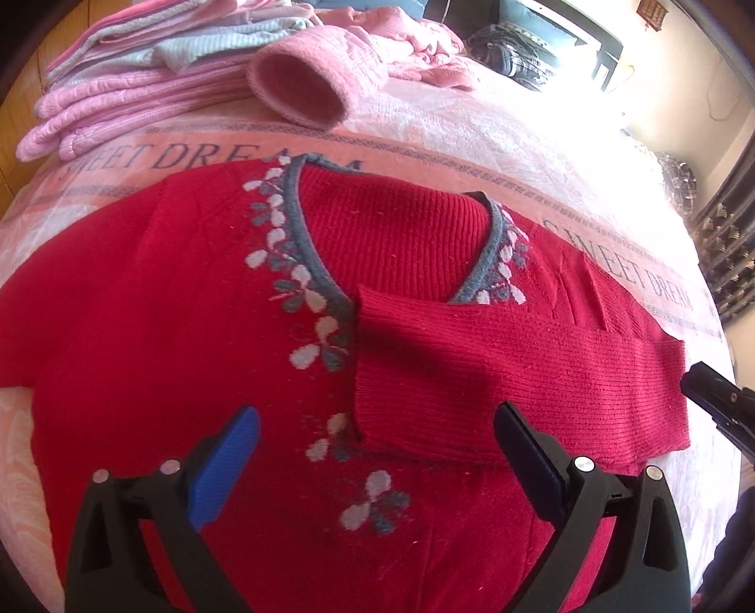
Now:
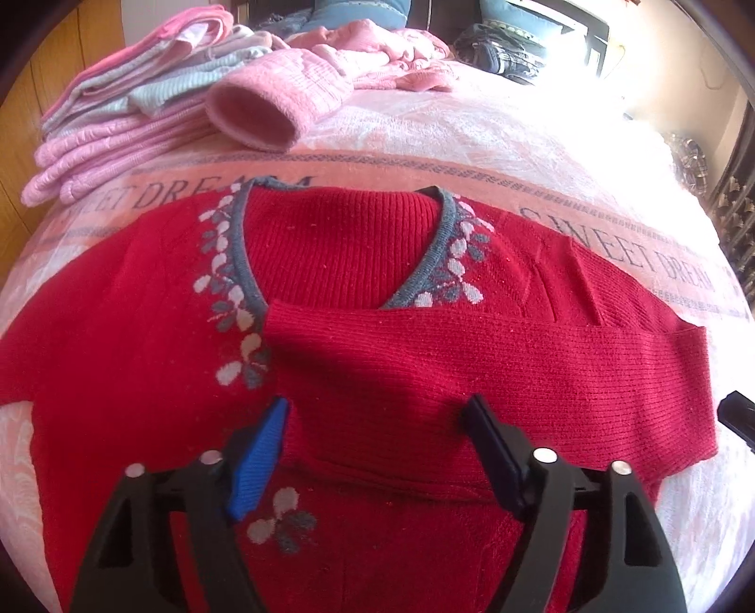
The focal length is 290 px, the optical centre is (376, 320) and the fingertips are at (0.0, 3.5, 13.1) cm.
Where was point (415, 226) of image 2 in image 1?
[472, 228]
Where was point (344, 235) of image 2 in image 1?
[410, 227]
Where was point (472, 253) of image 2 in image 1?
[516, 259]
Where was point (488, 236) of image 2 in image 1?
[527, 246]
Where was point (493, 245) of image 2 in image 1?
[531, 255]
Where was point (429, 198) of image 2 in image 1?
[479, 203]
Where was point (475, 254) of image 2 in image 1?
[519, 261]
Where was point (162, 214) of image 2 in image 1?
[193, 178]
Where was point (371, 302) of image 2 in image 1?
[439, 295]
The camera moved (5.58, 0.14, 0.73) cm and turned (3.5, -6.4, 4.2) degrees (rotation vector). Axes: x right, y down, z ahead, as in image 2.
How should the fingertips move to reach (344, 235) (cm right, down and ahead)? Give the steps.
In image 1: (410, 227)
Lens distortion: small
Corrected for the turn = (410, 227) rotated by (-3.5, 6.4, -4.2) degrees = (436, 241)
Shift in x = 436 − 344 = 92 px
Pixels from centre = 436 − 376 = 60 px
Depth = (focal length × move right − pixels from centre × move ahead) / shift = (290 × 5.58 − 60 × 0.73) / 92 = (1618.2 − 43.8) / 92 = 1574.4 / 92 = 17.1 cm
Right of the camera ≈ -2.0 cm
Down from the camera ≈ -5.3 cm
Offset = (right, down, depth) − fingertips = (-2.0, -5.3, 17.1) − (0.0, 3.5, 13.1) = (-2.0, -8.8, 4.0) cm
Is that point where the fingertips would close? no
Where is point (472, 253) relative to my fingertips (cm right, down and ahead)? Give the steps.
In image 1: (516, 259)
Lens distortion: too large to triangulate
Estimated depth ≈ 16.3 cm
Right of the camera ≈ 5.7 cm
Down from the camera ≈ -4.0 cm
Offset = (right, down, depth) − fingertips = (5.7, -4.0, 16.3) − (0.0, 3.5, 13.1) = (5.7, -7.5, 3.2) cm
Is that point where the fingertips would close? no
